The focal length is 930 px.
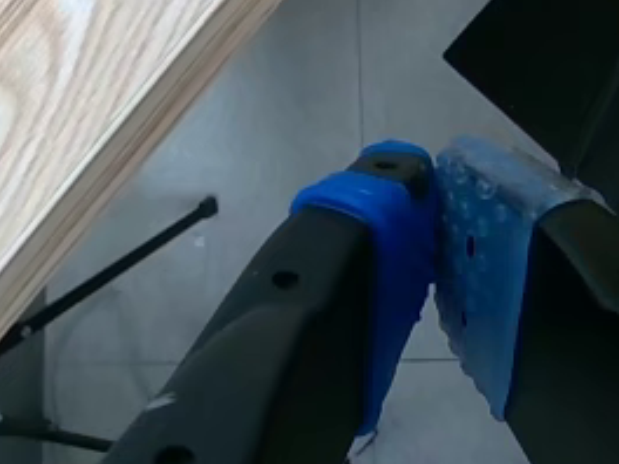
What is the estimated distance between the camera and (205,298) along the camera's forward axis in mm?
1030

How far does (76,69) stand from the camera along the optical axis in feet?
0.646

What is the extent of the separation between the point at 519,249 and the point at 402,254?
16 mm

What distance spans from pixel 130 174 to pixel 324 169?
77.3 cm

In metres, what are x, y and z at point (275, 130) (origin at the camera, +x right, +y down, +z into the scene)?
(-0.036, -0.112, 1.003)

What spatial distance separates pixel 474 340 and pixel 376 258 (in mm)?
19

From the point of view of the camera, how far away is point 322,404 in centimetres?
8.9

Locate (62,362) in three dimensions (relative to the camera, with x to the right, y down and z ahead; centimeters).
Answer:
(-28.9, 15.1, 112.1)

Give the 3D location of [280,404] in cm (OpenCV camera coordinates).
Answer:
(-0.2, 1.3, 7.4)

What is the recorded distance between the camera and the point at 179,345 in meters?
1.041

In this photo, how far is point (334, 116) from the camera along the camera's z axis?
38.25 inches

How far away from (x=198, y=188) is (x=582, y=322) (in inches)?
38.16

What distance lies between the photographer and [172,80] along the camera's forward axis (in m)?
0.190

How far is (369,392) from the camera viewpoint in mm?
110

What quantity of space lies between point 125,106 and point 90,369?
952mm

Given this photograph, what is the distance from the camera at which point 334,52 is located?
38.44 inches

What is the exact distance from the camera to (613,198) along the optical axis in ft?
1.192
